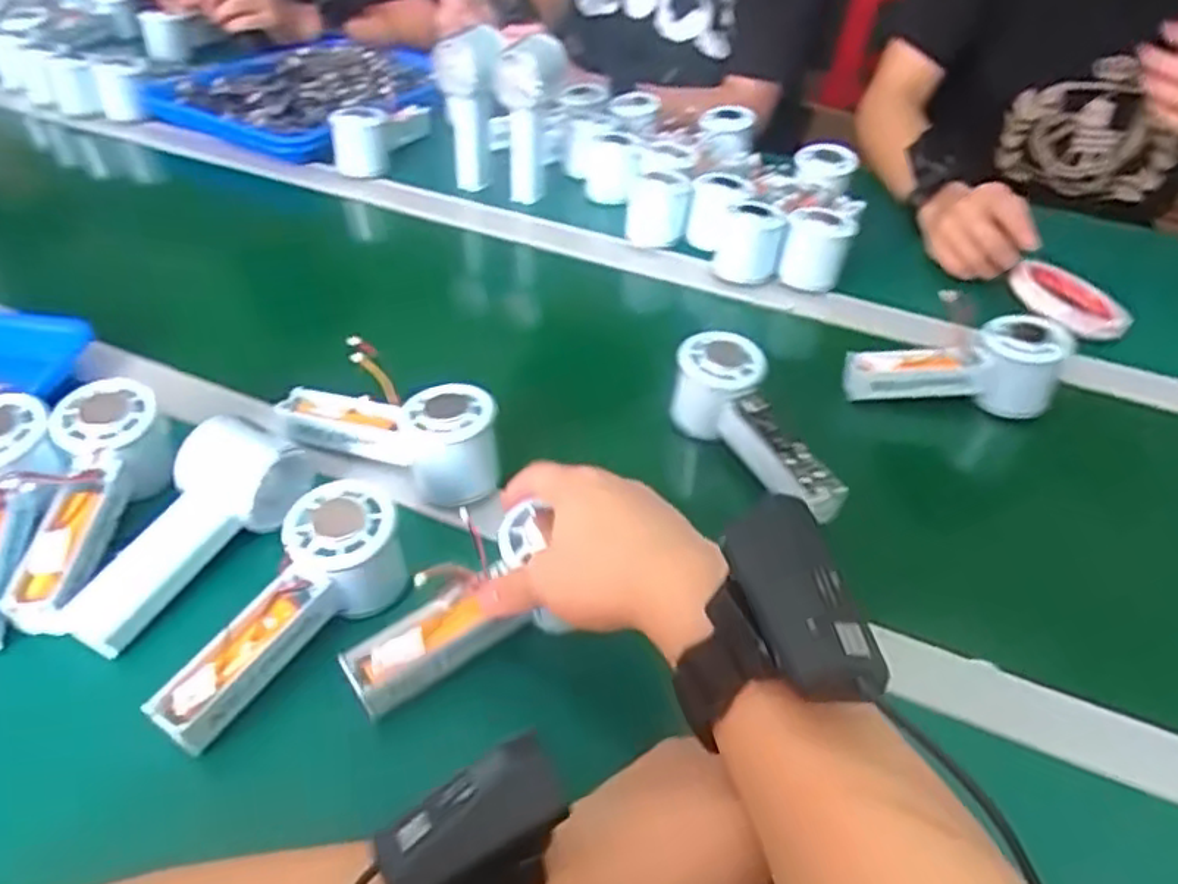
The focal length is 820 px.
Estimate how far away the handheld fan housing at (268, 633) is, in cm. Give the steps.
Opposite edges: (142, 712), (397, 512)
True size ≈ 16.8 cm
Size in pixels = √((397 − 142)² + (712 − 512)²) = 324 px
Distance = focal length × true size ÷ size in pixels = 820 × 16.8 ÷ 324 = 42.5 cm
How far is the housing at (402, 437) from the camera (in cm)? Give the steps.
Opposite edges: (275, 413), (497, 408)
True size ≈ 14.2 cm
Size in pixels = √((497 − 275)² + (413 − 408)²) = 222 px
Distance = focal length × true size ÷ size in pixels = 820 × 14.2 ÷ 222 = 52.5 cm
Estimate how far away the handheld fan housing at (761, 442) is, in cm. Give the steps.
Opposite edges: (675, 375), (848, 492)
True size ≈ 14.2 cm
Size in pixels = √((848 − 675)² + (492 − 375)²) = 209 px
Distance = focal length × true size ÷ size in pixels = 820 × 14.2 ÷ 209 = 55.7 cm
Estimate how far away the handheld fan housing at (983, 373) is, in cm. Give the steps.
Opposite edges: (846, 355), (1060, 381)
True size ≈ 16.3 cm
Size in pixels = √((1060 − 846)² + (381 − 355)²) = 216 px
Distance = focal length × true size ÷ size in pixels = 820 × 16.3 ÷ 216 = 61.9 cm
